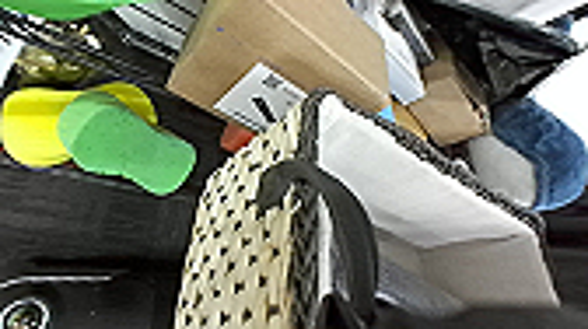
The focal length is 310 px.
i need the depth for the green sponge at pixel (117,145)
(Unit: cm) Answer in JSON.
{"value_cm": 49.1}
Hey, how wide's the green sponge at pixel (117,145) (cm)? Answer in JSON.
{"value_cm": 10.1}
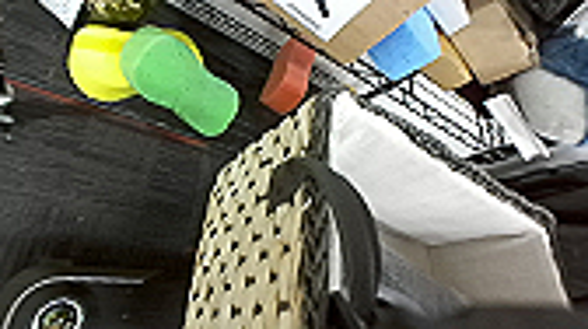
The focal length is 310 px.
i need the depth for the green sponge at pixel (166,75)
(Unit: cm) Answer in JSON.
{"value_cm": 52.2}
